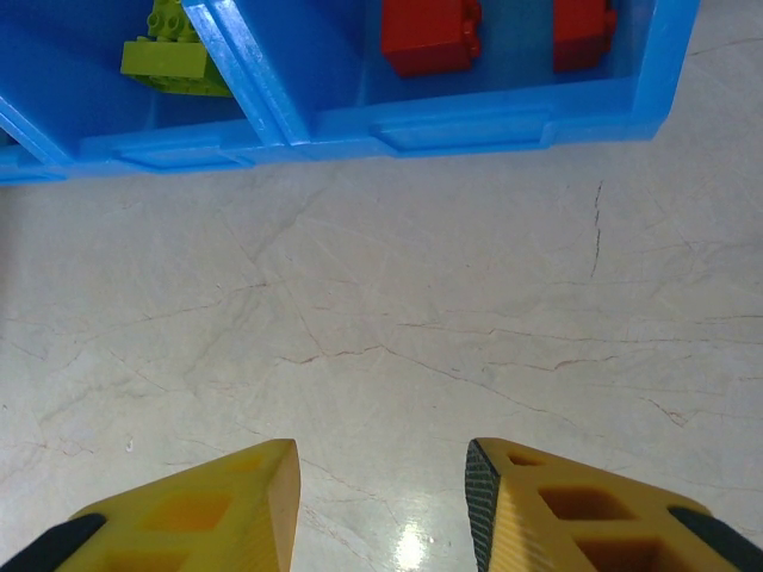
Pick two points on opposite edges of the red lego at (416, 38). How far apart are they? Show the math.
Physical span ≈ 4.5 cm
Endpoints: (382, 38), (478, 38)
Span in pixels = 478 - 382 = 96 px
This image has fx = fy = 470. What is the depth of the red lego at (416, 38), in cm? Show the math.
Depth = focal length * physical span / span in pixels = 470 * 4.5 / 96 = 22.0 cm
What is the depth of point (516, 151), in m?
0.232
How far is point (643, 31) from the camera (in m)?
0.149
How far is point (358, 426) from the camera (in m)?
0.264
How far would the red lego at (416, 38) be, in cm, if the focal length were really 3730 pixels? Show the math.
Depth = focal length * physical span / span in pixels = 3730 * 4.5 / 96 = 174.8 cm
